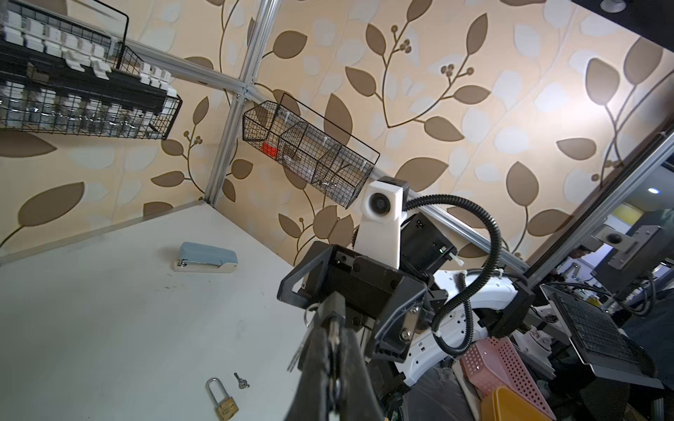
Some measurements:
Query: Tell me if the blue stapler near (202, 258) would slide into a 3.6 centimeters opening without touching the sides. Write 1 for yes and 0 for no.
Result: 0
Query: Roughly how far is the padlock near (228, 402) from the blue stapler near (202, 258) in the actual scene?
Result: I'd say 12.4 inches.
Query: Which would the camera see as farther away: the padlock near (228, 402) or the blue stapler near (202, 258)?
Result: The blue stapler is further away.
